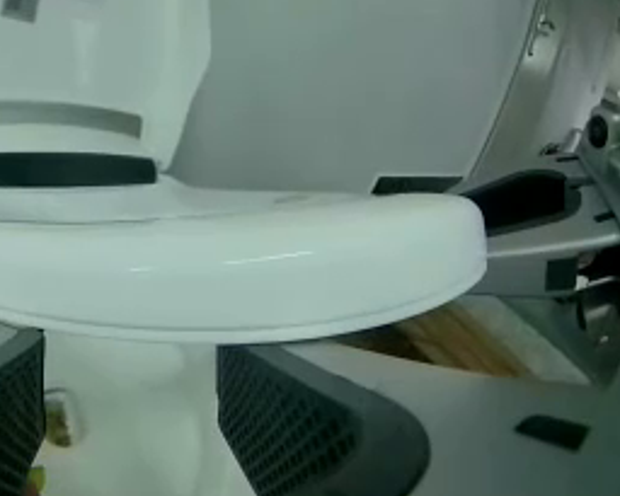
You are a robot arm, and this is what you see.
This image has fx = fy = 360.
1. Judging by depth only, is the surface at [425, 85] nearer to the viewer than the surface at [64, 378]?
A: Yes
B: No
B
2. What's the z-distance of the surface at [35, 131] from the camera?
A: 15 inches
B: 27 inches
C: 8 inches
A
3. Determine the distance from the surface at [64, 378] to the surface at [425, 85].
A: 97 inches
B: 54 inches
B
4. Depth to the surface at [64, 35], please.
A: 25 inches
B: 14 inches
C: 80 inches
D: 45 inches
B
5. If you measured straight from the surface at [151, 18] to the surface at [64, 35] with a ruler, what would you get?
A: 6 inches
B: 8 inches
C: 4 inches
A
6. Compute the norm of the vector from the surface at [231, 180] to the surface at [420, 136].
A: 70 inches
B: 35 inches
B
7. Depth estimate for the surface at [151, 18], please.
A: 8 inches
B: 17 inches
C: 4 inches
B
